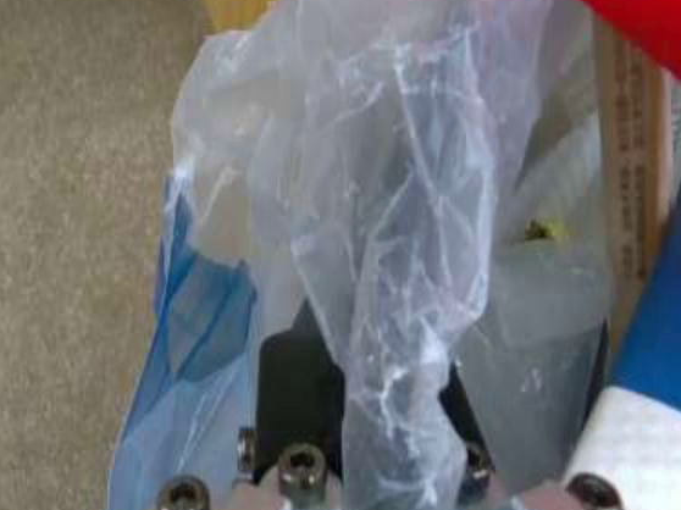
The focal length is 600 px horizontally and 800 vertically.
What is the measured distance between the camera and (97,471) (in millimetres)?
348

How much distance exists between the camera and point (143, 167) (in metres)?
0.450

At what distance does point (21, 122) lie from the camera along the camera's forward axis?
44.2 cm

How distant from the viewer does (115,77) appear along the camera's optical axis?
1.589ft

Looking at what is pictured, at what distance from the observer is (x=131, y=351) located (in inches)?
15.18

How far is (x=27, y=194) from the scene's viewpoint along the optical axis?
0.414m

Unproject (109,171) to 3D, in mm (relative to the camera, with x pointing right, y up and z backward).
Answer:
(-176, 48, -441)

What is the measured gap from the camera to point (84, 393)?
0.366 meters

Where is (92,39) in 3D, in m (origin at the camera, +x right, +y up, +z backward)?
(-0.212, 0.137, -0.497)

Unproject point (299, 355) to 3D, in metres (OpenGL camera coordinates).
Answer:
(-0.008, -0.015, -0.118)

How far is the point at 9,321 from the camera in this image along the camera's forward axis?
371 millimetres

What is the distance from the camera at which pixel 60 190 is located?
0.423 metres
